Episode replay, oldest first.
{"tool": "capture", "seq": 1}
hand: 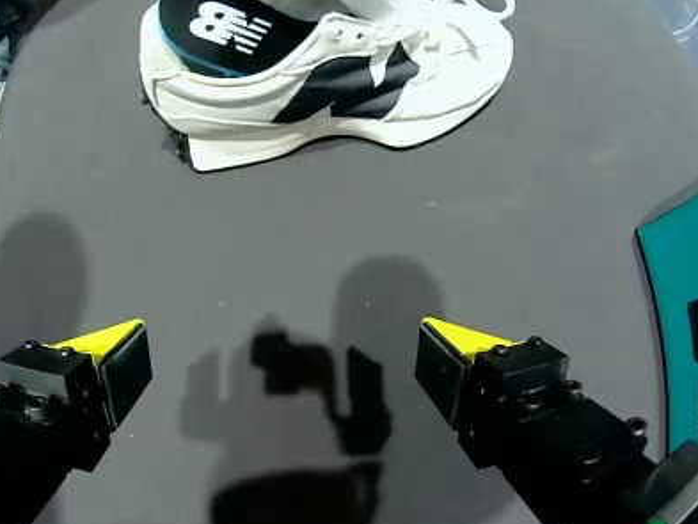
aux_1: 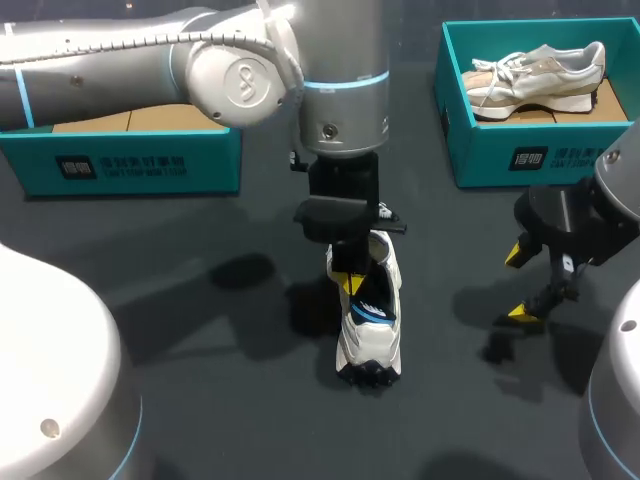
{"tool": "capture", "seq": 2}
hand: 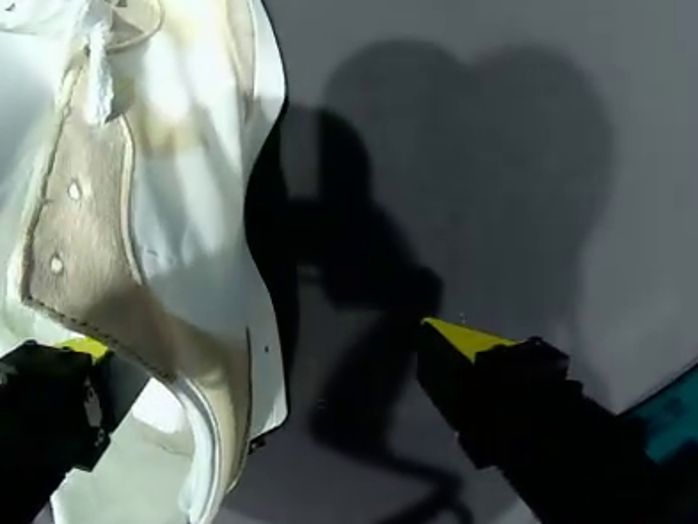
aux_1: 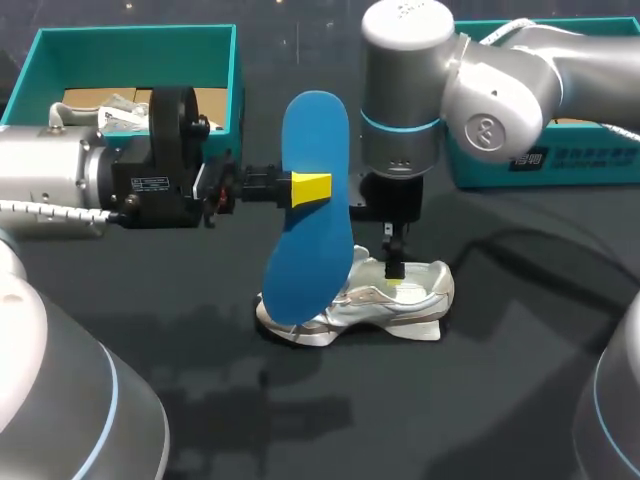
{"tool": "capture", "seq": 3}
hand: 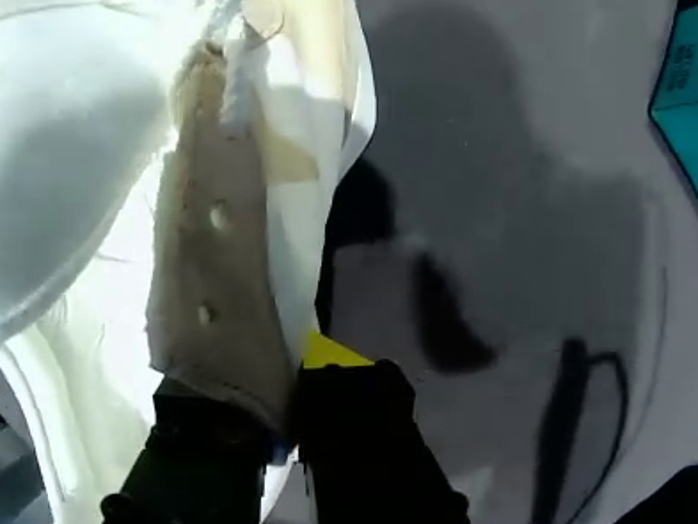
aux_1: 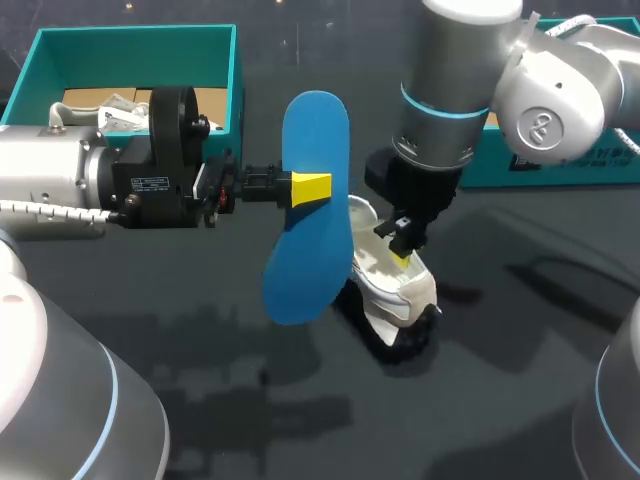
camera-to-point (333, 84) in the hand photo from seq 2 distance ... 14.9 centimetres
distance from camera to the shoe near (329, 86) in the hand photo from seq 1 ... 20.5 centimetres
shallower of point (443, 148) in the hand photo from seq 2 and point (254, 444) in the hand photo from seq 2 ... Point (443, 148) in the hand photo from seq 2
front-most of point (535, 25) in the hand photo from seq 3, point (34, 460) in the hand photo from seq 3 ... Point (535, 25) in the hand photo from seq 3
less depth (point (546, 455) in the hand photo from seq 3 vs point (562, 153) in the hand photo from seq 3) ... Point (562, 153) in the hand photo from seq 3
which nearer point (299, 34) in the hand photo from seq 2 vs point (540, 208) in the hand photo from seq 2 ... Point (299, 34) in the hand photo from seq 2
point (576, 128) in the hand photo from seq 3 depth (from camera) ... 20.8 centimetres
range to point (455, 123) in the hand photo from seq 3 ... 20.5 centimetres
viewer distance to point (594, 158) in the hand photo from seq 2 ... 16.5 centimetres
